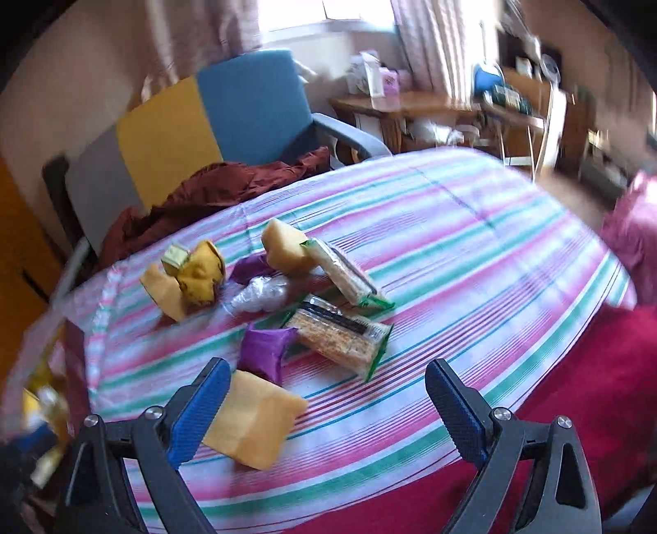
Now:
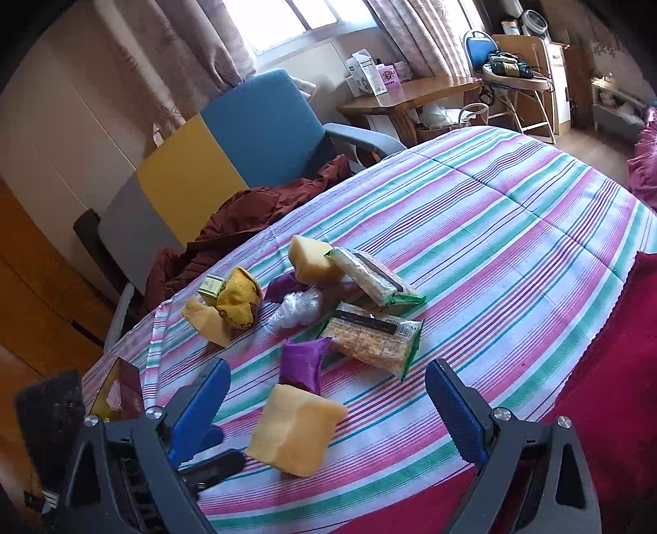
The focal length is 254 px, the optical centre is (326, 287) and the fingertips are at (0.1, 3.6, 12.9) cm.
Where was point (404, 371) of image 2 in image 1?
[369, 373]
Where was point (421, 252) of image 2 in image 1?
[395, 259]
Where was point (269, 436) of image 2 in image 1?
[229, 426]
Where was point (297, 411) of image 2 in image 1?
[260, 402]
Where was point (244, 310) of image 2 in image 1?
[206, 286]
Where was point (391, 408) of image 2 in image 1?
[352, 408]
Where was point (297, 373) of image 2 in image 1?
[259, 360]
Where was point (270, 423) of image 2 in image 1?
[232, 412]
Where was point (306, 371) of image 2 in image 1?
[268, 360]
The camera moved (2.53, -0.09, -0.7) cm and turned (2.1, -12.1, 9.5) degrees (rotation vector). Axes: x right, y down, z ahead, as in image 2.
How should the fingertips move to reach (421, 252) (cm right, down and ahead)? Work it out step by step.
Same point in image 1: (395, 259)
Lens distortion: too large to triangulate
Depth by eye ≈ 28.6 cm
Right of the camera ≈ 11.4 cm
Down from the camera ≈ -4.2 cm
From the fingertips = (right, down, depth) - fingertips = (11.4, -4.2, 28.6) - (0.1, 3.6, 12.9) = (11.3, -7.8, 15.7) cm
Between the fingers? no
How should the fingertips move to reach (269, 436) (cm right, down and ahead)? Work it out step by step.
Same point in image 1: (229, 426)
Lens distortion: too large to triangulate
Depth by eye ≈ 16.9 cm
Right of the camera ≈ -4.5 cm
Down from the camera ≈ 11.5 cm
From the fingertips = (right, down, depth) - fingertips = (-4.5, 11.5, 16.9) - (0.1, 3.6, 12.9) = (-4.6, 7.9, 4.0) cm
Between the fingers? no
